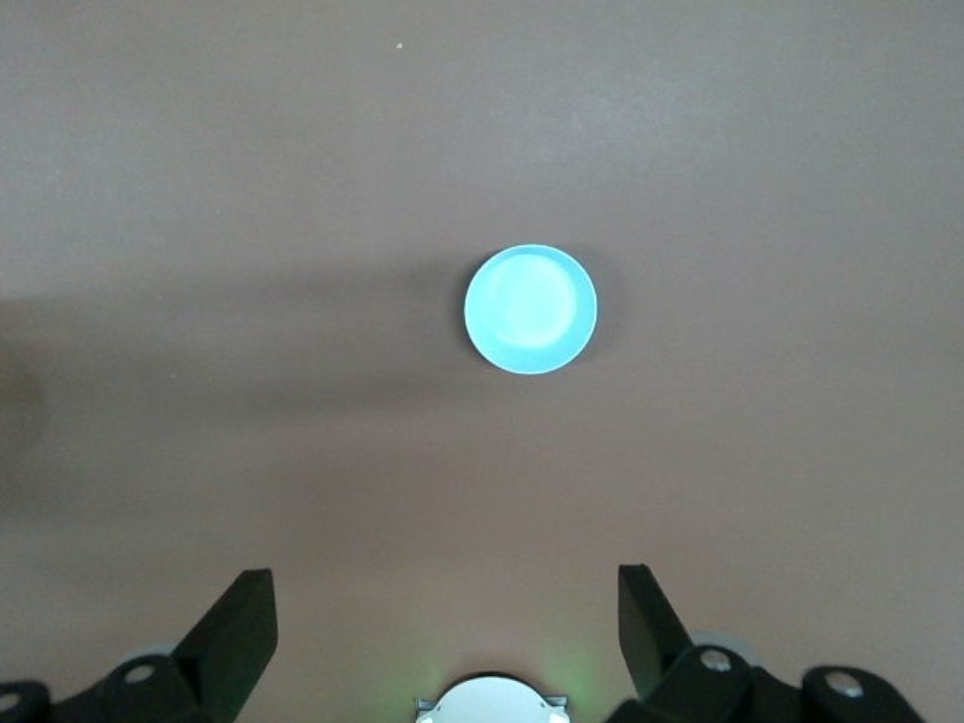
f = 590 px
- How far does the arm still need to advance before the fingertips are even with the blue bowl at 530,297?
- Around 40.8 centimeters.
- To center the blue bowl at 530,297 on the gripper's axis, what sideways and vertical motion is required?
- Right 5.8 centimeters, then up 7.7 centimeters.
